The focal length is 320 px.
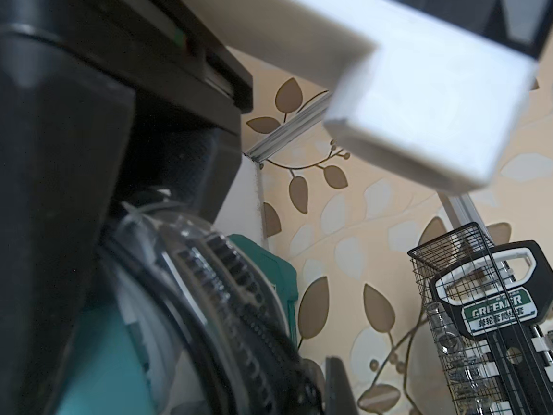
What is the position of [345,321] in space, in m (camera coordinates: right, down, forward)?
(0.132, 0.195, 0.590)

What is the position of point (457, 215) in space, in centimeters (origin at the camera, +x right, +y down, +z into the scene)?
(29.6, 1.3, 49.5)

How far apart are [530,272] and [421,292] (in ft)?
0.372

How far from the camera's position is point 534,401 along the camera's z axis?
0.894ft

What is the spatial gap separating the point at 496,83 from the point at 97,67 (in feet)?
0.239

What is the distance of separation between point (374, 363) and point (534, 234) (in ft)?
1.023

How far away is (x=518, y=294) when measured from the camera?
31.2 centimetres

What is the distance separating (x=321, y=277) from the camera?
0.656 m

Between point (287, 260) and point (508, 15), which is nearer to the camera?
point (508, 15)

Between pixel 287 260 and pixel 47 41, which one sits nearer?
pixel 47 41

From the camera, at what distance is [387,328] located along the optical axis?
1.760 feet

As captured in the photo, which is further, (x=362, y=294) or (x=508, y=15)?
(x=362, y=294)

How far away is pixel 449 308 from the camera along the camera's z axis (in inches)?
14.10

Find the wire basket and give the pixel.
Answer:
[451, 244]

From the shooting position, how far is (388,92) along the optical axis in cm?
5.3

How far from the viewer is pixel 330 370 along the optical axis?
0.088m

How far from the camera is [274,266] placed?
0.643 meters

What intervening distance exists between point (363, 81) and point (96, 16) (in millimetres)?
52
